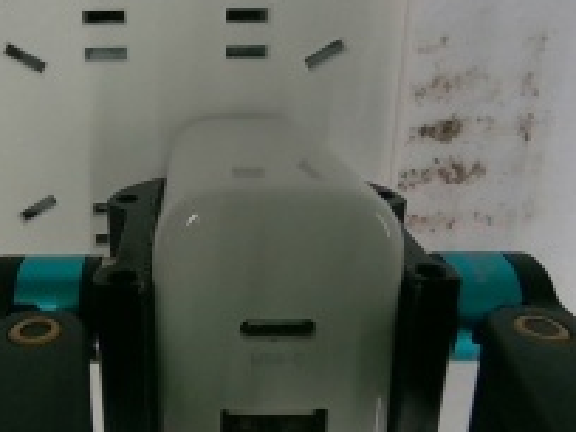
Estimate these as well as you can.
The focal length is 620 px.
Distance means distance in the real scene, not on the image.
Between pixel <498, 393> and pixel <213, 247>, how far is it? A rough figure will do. Looks like 0.04 m.
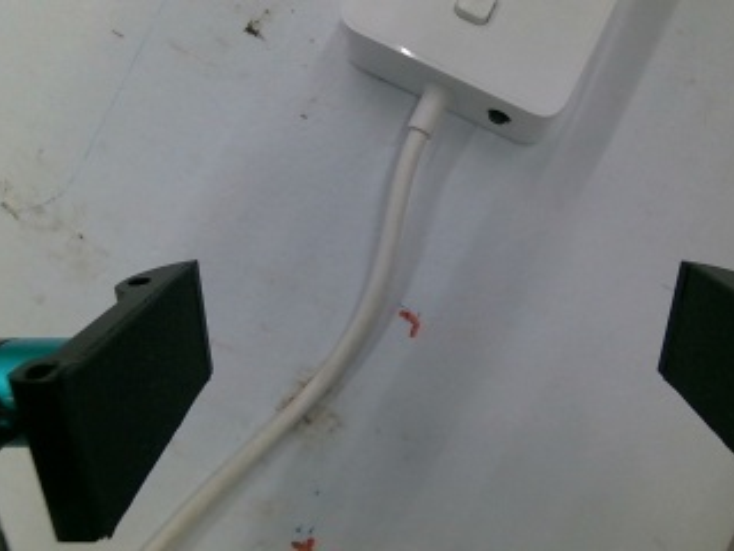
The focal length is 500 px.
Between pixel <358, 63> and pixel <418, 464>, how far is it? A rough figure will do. Looks like 0.16 m.
